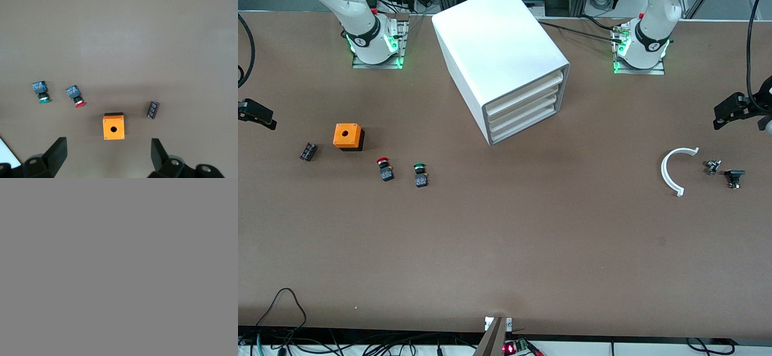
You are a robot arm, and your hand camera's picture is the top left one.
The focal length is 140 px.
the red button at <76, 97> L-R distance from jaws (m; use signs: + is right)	-0.143
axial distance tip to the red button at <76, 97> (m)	0.358
